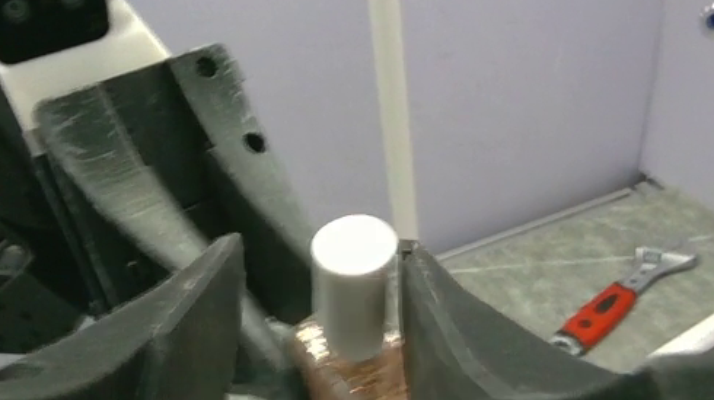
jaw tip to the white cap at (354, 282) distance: 1.1 in
